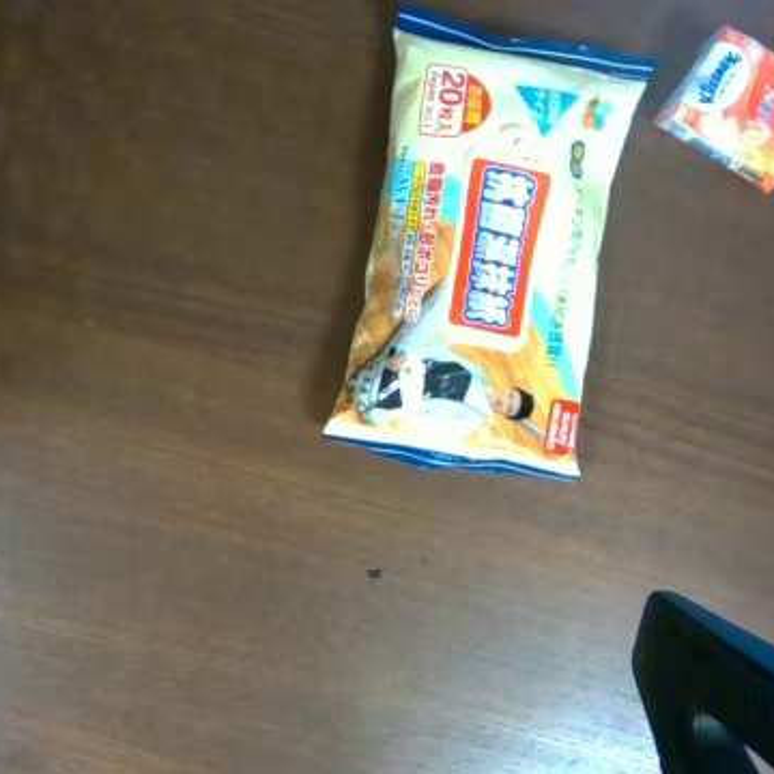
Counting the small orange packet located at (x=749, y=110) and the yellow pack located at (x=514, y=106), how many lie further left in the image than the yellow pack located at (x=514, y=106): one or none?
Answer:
none
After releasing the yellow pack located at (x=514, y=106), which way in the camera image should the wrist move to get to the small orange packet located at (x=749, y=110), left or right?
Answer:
right
